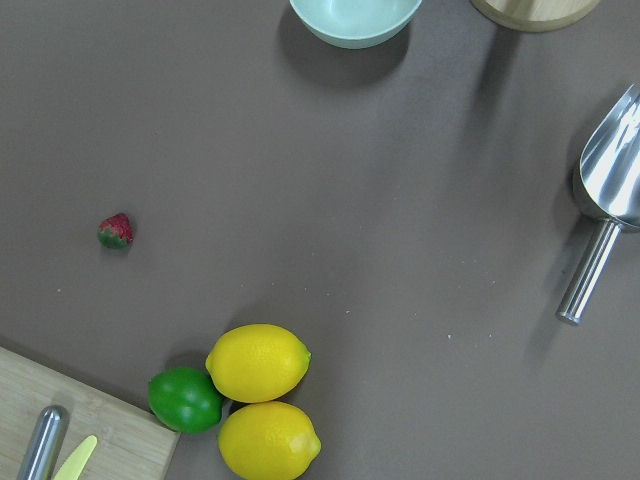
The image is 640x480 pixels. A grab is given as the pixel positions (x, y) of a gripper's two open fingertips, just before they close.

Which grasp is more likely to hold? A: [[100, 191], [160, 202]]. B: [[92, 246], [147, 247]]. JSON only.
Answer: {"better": "B", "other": "misses"}

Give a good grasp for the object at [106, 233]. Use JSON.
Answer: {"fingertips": [[113, 261], [129, 203]]}

